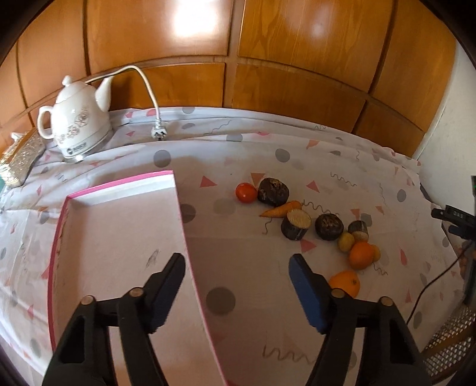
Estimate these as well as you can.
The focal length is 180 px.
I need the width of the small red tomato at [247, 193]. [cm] 3.1 cm
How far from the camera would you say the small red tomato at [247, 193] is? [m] 0.251 m
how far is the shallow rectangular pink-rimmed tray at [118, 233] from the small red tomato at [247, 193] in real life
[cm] 18.3 cm
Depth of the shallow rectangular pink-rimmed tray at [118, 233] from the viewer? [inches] 7.9 in
